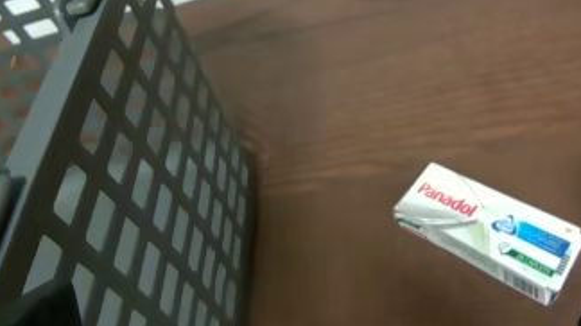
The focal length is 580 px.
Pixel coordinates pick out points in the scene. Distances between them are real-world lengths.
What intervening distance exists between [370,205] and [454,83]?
14.1cm

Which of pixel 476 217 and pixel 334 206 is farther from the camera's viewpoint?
pixel 334 206

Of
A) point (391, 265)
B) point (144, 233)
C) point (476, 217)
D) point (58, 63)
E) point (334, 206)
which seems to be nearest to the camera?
point (58, 63)

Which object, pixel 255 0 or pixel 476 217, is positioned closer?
pixel 476 217

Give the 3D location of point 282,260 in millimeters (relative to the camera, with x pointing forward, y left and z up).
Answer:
(470, 5, -76)

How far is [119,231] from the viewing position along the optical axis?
0.911 feet

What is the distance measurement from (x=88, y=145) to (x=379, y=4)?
0.418 meters

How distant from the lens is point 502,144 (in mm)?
459

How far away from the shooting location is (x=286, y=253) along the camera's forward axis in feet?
1.549

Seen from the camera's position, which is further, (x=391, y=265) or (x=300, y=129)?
(x=300, y=129)

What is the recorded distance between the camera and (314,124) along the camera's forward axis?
21.42 inches

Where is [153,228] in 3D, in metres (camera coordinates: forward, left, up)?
(0.308, 0.069, -0.033)

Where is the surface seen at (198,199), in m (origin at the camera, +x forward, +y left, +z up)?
(0.371, 0.057, -0.022)

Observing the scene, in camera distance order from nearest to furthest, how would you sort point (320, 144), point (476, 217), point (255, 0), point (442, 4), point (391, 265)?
point (476, 217) < point (391, 265) < point (320, 144) < point (442, 4) < point (255, 0)

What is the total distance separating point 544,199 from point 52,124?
0.341 metres

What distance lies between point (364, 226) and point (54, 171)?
11.32 inches

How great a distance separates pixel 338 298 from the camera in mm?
434

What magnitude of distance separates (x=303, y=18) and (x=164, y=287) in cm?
41.1

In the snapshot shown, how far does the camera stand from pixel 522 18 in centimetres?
52.8

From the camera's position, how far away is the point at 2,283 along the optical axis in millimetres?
185

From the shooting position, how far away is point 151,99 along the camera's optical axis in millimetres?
324

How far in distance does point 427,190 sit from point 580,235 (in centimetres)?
10.7

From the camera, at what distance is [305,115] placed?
556 mm
